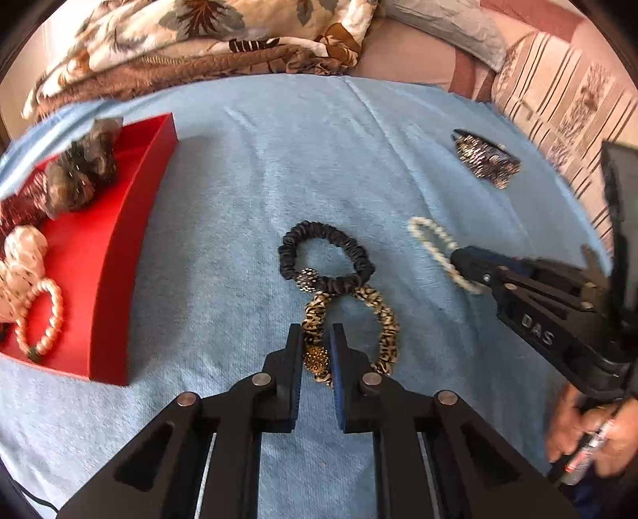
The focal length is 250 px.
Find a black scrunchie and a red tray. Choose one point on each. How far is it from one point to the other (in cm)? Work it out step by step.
Black scrunchie: at (302, 231), depth ≈ 15.7 cm
Red tray: at (116, 231), depth ≈ 10.6 cm
Offset in the image plane ≈ 10.7 cm
Depth offset = 15.7 − 10.6 = 5.1 cm
Distance = √(offset in the image plane² + depth offset²) = √(10.7² + 5.1²) = 11.9 cm
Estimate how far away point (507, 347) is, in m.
0.133
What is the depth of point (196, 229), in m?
0.153
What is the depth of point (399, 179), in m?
0.205
